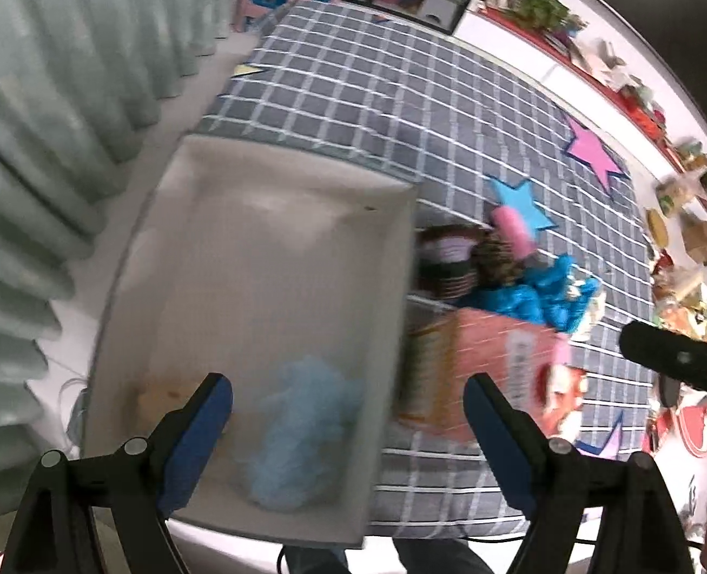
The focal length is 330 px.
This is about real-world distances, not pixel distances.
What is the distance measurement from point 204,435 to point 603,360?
522 millimetres

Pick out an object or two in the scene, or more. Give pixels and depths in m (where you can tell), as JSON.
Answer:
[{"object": "white storage box", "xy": [269, 249], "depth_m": 0.313}, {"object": "mat", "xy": [409, 99], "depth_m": 0.418}, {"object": "red printed carton", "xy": [485, 368]}]

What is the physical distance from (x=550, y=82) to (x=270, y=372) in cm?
200.4

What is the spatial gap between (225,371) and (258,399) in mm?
39

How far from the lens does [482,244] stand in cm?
32.4

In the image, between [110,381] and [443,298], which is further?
[443,298]

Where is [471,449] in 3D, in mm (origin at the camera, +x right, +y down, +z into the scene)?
(127, 174, 309)

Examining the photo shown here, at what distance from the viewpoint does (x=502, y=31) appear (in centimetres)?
117.2

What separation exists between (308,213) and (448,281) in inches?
6.10

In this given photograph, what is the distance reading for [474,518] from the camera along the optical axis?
0.919 feet

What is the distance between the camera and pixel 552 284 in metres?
0.32

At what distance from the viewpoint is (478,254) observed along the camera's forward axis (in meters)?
0.32

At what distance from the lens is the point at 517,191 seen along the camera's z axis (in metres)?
0.42

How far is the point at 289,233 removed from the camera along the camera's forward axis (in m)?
0.32

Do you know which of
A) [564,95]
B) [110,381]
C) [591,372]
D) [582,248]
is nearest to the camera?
[110,381]

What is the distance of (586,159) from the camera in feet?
1.63

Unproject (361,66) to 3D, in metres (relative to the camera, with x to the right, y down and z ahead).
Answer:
(0.013, -0.328, 0.414)

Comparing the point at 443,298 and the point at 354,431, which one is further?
the point at 443,298
